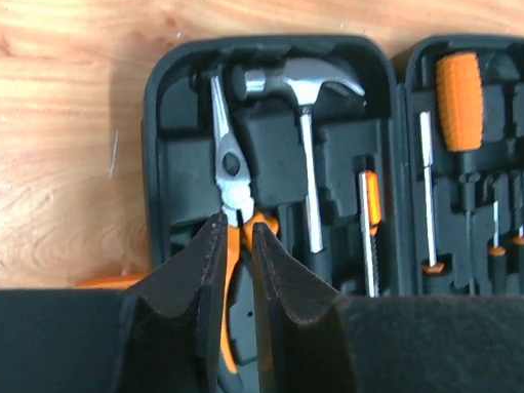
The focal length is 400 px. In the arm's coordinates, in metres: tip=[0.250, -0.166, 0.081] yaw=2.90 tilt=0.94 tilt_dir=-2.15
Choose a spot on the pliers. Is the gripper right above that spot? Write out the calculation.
Pliers: pixel (232, 171)
Going straight down, the gripper lands at: (184, 210)
Error right in the image ≈ 0.019 m
Error up in the image ≈ 0.021 m
Image right, in the arm's axes = (cos(yaw), sin(yaw)) = (cos(2.90), sin(2.90)) = (-0.971, 0.239)
Image up, in the arm's axes = (-sin(yaw), cos(yaw)) = (-0.239, -0.971)
Move = error right · image right + error up · image up = 0.019 · (-0.971, 0.239) + 0.021 · (-0.239, -0.971) = (-0.023, -0.016) m
Goal = tip + move = (0.250, -0.166) + (-0.023, -0.016) = (0.227, -0.182) m
Length of the move = √((-0.023)² + (-0.016)²) = 0.028 m
Lined up (within 0.02 m)? 0.028 ≥ 0.02, so no
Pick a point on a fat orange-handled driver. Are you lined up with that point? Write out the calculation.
Fat orange-handled driver: pixel (457, 71)
Going straight down, the gripper lands at: (184, 210)
Error right in the image ≈ 0.169 m
Error up in the image ≈ 0.089 m
Image right, in the arm's axes = (cos(yaw), sin(yaw)) = (cos(2.90), sin(2.90)) = (-0.971, 0.239)
Image up, in the arm's axes = (-sin(yaw), cos(yaw)) = (-0.239, -0.971)
Move = error right · image right + error up · image up = 0.169 · (-0.971, 0.239) + 0.089 · (-0.239, -0.971) = (-0.185, -0.046) m
Goal = tip + move = (0.250, -0.166) + (-0.185, -0.046) = (0.065, -0.212) m
Length of the move = √((-0.185)² + (-0.046)²) = 0.191 m
Lined up (within 0.02 m)? 0.191 ≥ 0.02, so no
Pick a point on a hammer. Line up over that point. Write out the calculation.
Hammer: pixel (298, 81)
Going straight down, the gripper lands at: (184, 210)
Error right in the image ≈ 0.052 m
Error up in the image ≈ 0.068 m
Image right, in the arm's axes = (cos(yaw), sin(yaw)) = (cos(2.90), sin(2.90)) = (-0.971, 0.239)
Image up, in the arm's axes = (-sin(yaw), cos(yaw)) = (-0.239, -0.971)
Move = error right · image right + error up · image up = 0.052 · (-0.971, 0.239) + 0.068 · (-0.239, -0.971) = (-0.067, -0.054) m
Goal = tip + move = (0.250, -0.166) + (-0.067, -0.054) = (0.183, -0.220) m
Length of the move = √((-0.067)² + (-0.054)²) = 0.086 m
Lined up to begin with (within 0.02 m)? 0.086 ≥ 0.02, so no
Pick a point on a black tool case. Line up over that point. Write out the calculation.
Black tool case: pixel (371, 132)
Going straight down, the gripper lands at: (184, 210)
Error right in the image ≈ 0.100 m
Error up in the image ≈ 0.045 m
Image right, in the arm's axes = (cos(yaw), sin(yaw)) = (cos(2.90), sin(2.90)) = (-0.971, 0.239)
Image up, in the arm's axes = (-sin(yaw), cos(yaw)) = (-0.239, -0.971)
Move = error right · image right + error up · image up = 0.100 · (-0.971, 0.239) + 0.045 · (-0.239, -0.971) = (-0.108, -0.020) m
Goal = tip + move = (0.250, -0.166) + (-0.108, -0.020) = (0.142, -0.186) m
Length of the move = √((-0.108)² + (-0.020)²) = 0.110 m
Lined up to begin with (within 0.02 m)? 0.110 ≥ 0.02, so no
